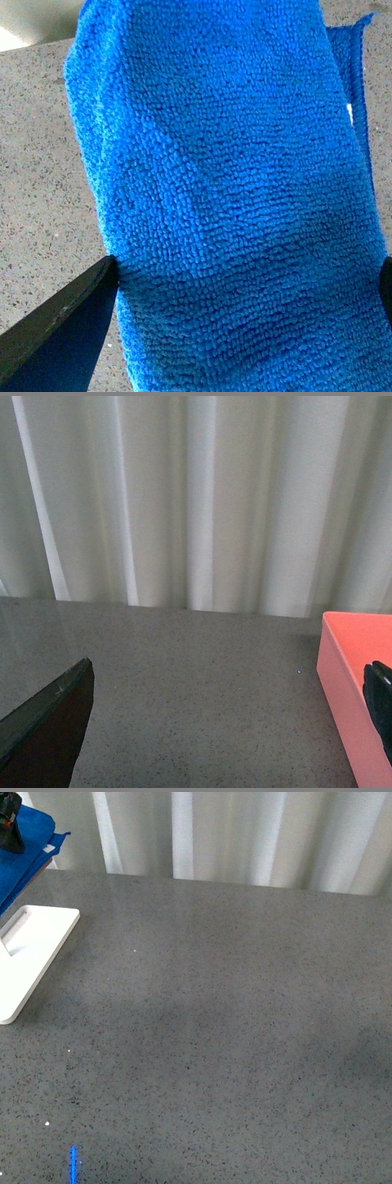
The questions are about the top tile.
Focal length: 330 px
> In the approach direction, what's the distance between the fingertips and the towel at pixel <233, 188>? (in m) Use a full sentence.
Along the gripper's pointing direction, the towel at pixel <233, 188> lies ahead of the fingertips by 0.006 metres.
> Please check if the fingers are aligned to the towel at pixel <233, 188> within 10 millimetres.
No.
